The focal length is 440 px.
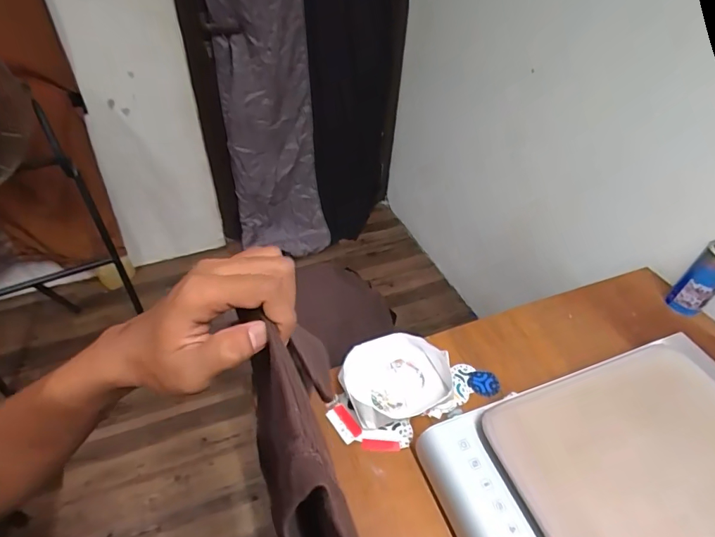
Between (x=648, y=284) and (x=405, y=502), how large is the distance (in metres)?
0.759

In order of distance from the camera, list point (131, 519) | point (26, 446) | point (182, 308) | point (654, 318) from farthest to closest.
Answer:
point (131, 519), point (654, 318), point (26, 446), point (182, 308)

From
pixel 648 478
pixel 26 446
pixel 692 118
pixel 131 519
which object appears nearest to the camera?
pixel 26 446

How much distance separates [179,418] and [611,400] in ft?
4.589

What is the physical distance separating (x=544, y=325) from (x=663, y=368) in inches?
9.98

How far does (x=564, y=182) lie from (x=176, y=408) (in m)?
1.686

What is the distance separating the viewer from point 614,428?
668 mm

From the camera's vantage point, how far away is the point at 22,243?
5.390 feet

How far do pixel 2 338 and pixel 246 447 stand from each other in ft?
3.808

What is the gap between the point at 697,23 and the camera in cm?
137.2

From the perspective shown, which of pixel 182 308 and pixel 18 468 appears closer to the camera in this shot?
pixel 182 308

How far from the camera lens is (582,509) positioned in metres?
0.616

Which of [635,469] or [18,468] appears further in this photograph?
[635,469]

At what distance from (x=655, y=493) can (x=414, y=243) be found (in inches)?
69.66

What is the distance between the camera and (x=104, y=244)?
1.713m

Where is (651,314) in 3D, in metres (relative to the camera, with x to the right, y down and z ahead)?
(0.631, 0.099, 0.998)

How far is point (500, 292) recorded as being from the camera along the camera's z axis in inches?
79.71

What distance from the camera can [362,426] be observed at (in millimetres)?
763

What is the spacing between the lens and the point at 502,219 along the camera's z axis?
1.921m

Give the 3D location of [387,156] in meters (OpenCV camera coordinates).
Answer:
(0.163, -0.627, 2.499)

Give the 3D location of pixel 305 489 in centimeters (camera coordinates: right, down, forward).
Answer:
(-2.4, 10.0, 20.0)

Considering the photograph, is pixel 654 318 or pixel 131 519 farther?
pixel 131 519

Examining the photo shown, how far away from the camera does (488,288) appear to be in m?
2.019
